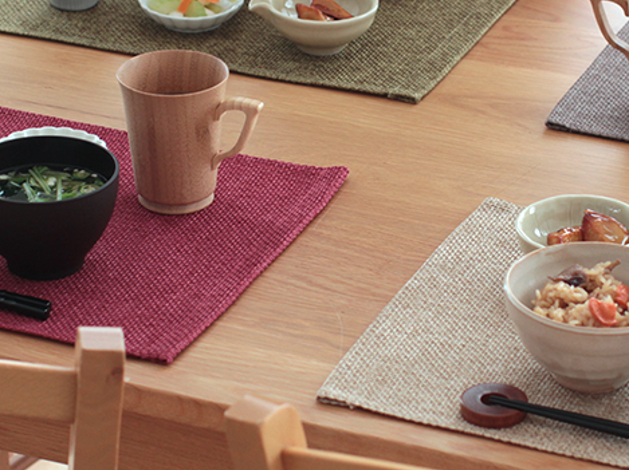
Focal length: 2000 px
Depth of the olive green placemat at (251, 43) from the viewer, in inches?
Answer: 68.5 in.
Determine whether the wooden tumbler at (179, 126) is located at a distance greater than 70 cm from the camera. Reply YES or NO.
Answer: YES.
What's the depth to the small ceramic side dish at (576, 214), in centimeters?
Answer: 143.1 cm.
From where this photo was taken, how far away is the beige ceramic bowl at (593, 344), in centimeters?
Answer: 123.8 cm.
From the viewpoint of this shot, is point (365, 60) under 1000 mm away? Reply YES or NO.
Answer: NO.
